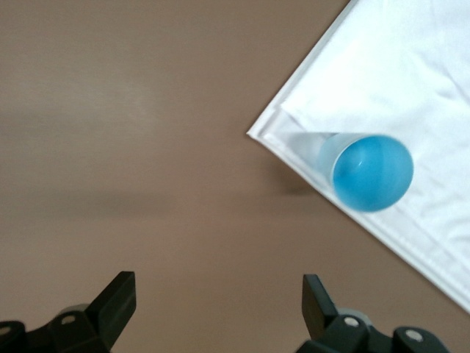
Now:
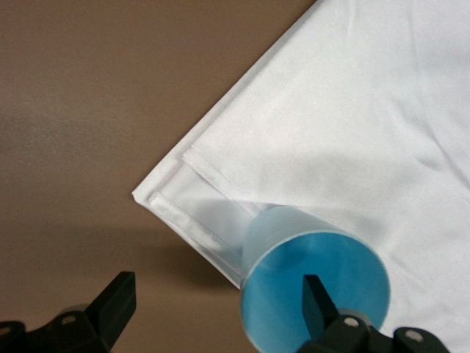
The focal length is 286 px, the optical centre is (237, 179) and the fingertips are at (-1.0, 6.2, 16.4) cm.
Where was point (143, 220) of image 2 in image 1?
[252, 150]
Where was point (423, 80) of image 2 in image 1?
[440, 34]
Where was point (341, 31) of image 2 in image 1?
[378, 8]
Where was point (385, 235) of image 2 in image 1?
[413, 148]
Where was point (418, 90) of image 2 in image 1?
[436, 42]
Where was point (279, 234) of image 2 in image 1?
[346, 143]
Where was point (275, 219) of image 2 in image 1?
[340, 138]
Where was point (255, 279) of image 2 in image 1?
[334, 175]
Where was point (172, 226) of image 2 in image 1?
[274, 151]
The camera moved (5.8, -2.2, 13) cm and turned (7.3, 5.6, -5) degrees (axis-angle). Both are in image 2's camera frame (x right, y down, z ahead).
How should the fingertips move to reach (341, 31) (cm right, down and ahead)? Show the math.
Match in image 1: (378, 8)
Lens distortion: small
Without the rotation = (378, 8) rotated by (-7.3, -5.6, 5) degrees = (349, 70)
Parallax in y = 70 − 31 = 39 px
Pixels from centre = 70 − 179 = -109 px
Depth = (focal length × move down − pixels from centre × move ahead) / parallax = (286 × (-2.2) − (-109) × 13) / 39 = (-629.2 − (-1417)) / 39 = 787.8 / 39 = 20.2 cm
Right of the camera ≈ 7.5 cm
Down from the camera ≈ -10.5 cm
Offset = (right, down, depth) − fingertips = (7.5, -10.5, 20.2) − (-1.0, 6.2, 16.4) = (8.5, -16.7, 3.8) cm
Would the fingertips close on that exact spot? no
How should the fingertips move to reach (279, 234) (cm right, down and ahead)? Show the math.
Match in image 1: (346, 143)
Lens distortion: small
Without the rotation = (346, 143) rotated by (-7.3, -5.6, 5) degrees = (316, 188)
Parallax in y = 188 − 234 = -46 px
Pixels from centre = 188 − 179 = 9 px
Depth = (focal length × move down − pixels from centre × move ahead) / parallax = (286 × (-2.2) − 9 × 13) / (-46) = (-629.2 − 117) / (-46) = -746.2 / (-46) = 16.2 cm
Right of the camera = (x − centre x) × depth / focal length = (279 − 237) × 16.2 / 286 = 2.4 cm
Down from the camera = (y − centre y) × depth / focal length = (234 − 179) × 16.2 / 286 = 3.1 cm
Offset = (right, down, depth) − fingertips = (2.4, 3.1, 16.2) − (-1.0, 6.2, 16.4) = (3.4, -3.1, -0.2) cm
Would the fingertips close on that exact spot? no
